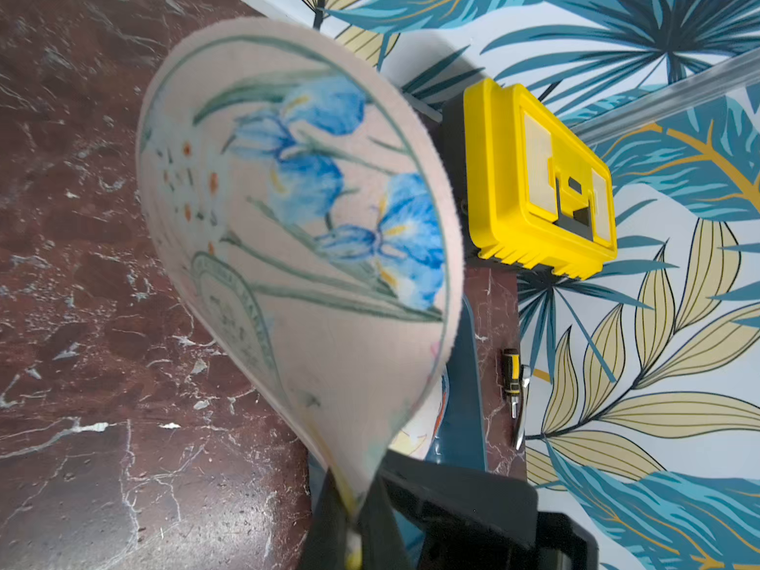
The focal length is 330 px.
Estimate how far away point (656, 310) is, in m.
0.558
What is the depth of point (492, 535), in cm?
11.6
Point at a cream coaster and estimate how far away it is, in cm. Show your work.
Location: (299, 210)
Edges: (175, 47), (436, 387)
Span in the image = sqrt((436 - 175)^2 + (387 - 47)^2) = 429 px
Physical span: about 9.8 cm
Depth = focal length * physical span / span in the image = 330 * 9.8 / 429 = 7.5 cm
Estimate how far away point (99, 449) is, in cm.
25.0
